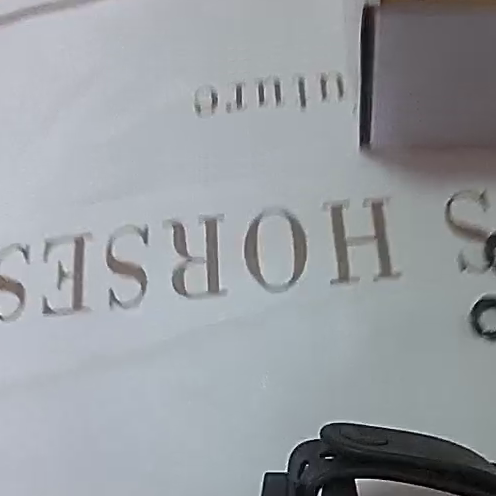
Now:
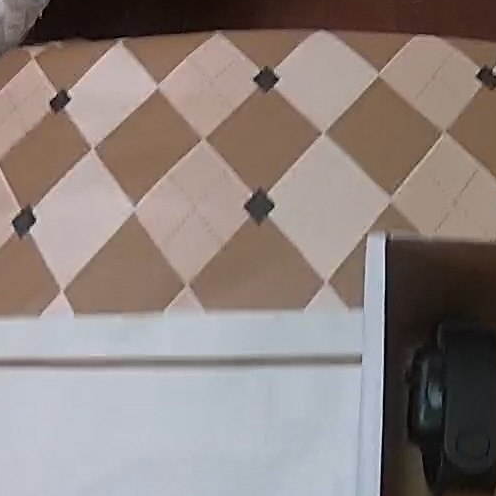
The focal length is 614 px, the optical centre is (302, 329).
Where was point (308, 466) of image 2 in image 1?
[297, 28]
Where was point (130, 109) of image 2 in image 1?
out of view
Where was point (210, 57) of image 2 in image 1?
out of view
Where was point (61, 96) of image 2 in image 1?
out of view
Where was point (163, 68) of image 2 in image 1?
out of view
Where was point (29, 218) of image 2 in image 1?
out of view
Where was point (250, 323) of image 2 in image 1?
out of view
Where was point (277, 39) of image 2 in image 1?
out of view
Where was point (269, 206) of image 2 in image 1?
out of view
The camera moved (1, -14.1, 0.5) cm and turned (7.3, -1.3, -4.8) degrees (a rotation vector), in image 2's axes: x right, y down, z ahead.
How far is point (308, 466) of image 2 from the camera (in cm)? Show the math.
Same point in image 1: (297, 28)
Lens distortion: too large to triangulate
Depth: about 23.0 cm
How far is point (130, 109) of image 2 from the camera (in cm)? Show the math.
Same point in image 1: out of view, so can't triangulate
Depth: about 30.8 cm
